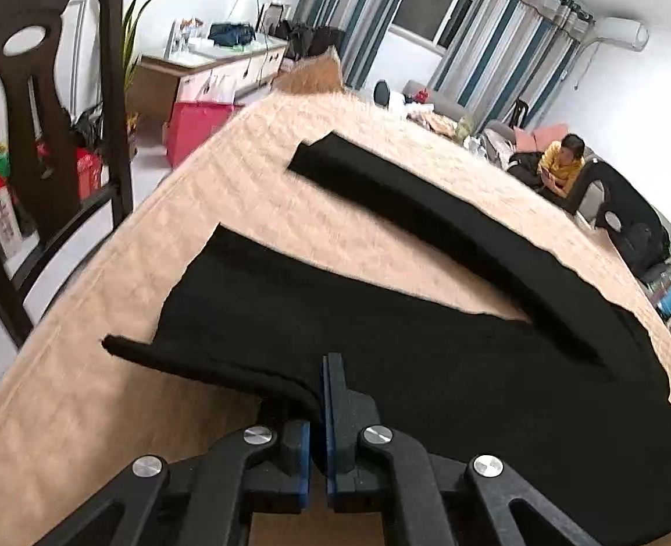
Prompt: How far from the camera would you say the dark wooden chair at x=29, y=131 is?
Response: Approx. 32.4 centimeters

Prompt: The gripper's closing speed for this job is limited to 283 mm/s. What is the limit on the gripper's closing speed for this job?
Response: The gripper's closing speed is limited to 283 mm/s.

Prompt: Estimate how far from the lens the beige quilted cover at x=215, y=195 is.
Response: Approx. 27.1 centimeters

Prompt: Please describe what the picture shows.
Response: A two-fingered gripper holds the edge of a black cloth on a beige quilted surface, with a dark chair, striped curtains and a person in a yellow top in the background.

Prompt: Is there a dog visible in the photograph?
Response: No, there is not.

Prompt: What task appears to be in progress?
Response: Folding or spreading a black cloth

